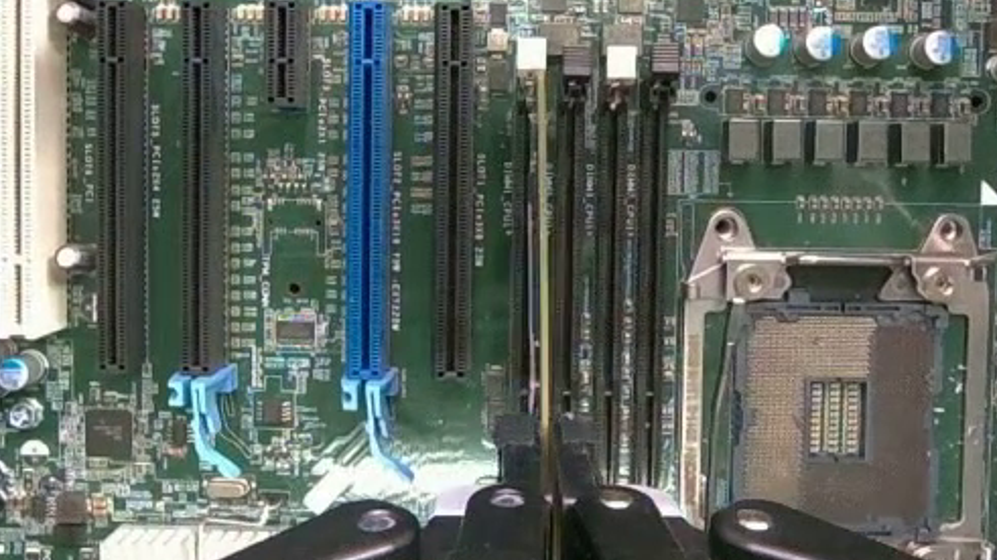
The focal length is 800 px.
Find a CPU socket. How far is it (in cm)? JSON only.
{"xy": [833, 400], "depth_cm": 19.9}
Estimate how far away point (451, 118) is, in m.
0.194
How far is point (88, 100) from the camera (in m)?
0.199
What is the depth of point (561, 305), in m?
0.197
